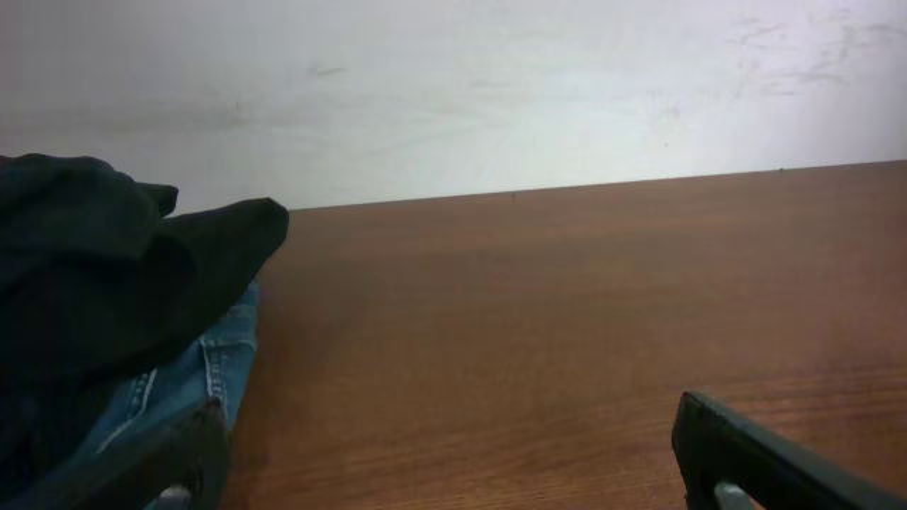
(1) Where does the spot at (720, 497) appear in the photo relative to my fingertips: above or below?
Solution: below
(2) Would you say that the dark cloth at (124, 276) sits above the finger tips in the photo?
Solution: yes
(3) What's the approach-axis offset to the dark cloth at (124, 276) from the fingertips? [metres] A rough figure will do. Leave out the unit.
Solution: 0.13
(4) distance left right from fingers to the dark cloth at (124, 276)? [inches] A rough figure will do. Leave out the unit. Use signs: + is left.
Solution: 6
